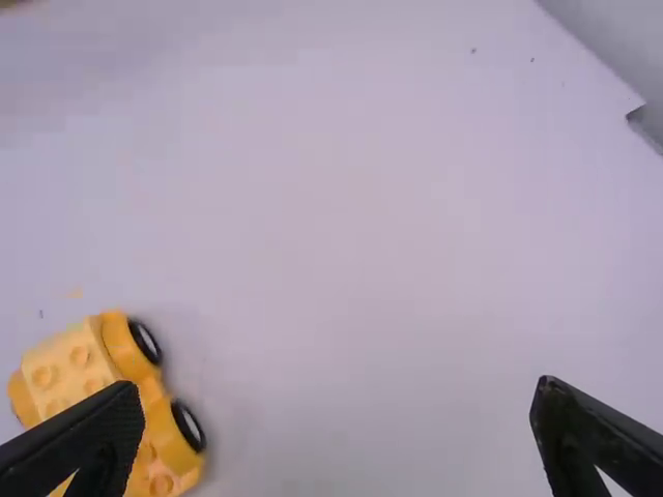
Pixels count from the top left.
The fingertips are 13 cm off the tabletop.
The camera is 23 cm above the tabletop.
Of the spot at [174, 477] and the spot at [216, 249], the spot at [216, 249] is lower.
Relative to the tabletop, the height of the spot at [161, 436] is 3 cm.
